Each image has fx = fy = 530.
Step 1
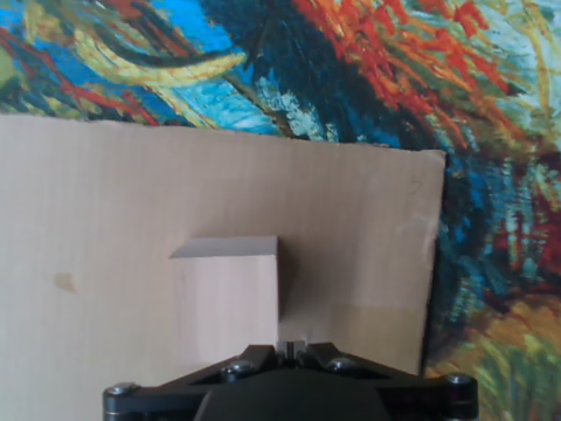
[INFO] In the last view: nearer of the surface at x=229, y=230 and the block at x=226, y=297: The block at x=226, y=297
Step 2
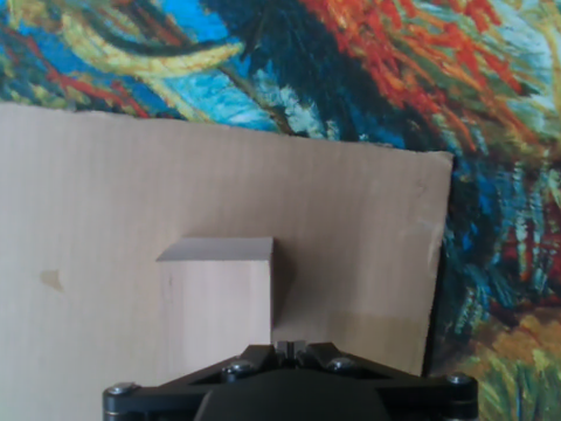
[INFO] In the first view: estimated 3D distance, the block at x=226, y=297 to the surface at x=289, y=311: 7.4 centimeters
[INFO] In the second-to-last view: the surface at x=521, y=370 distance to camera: 36.8 centimeters
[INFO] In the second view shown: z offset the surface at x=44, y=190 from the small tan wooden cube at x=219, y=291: 5.3 centimeters
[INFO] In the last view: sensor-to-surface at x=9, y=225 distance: 33.0 centimeters
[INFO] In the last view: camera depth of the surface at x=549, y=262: 33.3 centimeters
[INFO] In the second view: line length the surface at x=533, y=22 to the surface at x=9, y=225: 33.8 centimeters
